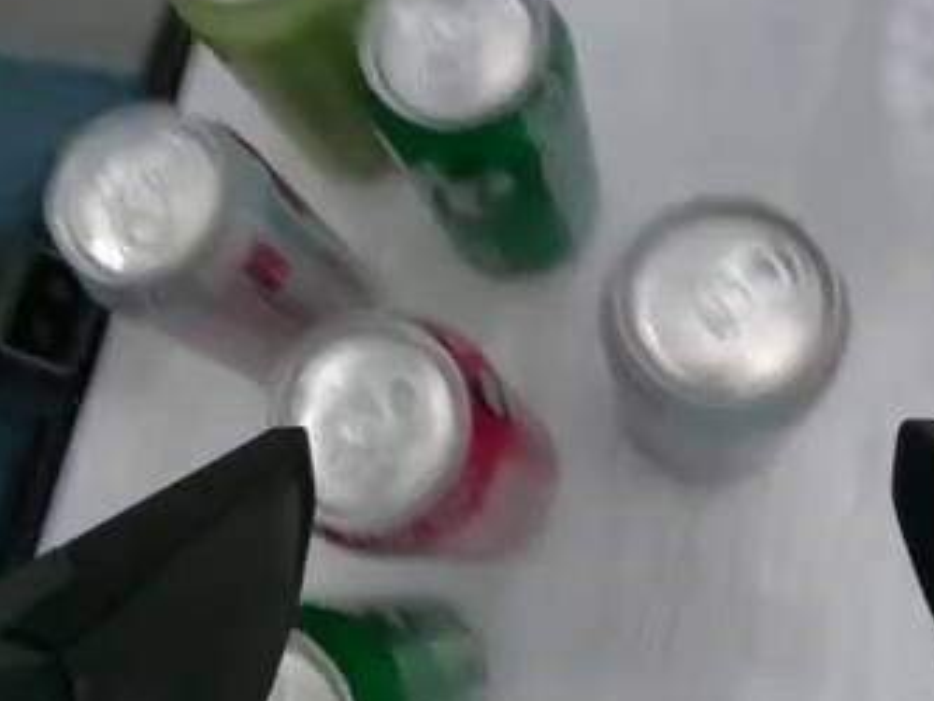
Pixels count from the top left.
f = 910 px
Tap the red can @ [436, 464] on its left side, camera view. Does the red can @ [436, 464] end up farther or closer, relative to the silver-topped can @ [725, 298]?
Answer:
closer
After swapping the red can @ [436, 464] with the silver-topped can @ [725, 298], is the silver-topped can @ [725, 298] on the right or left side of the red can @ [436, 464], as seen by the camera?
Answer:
left
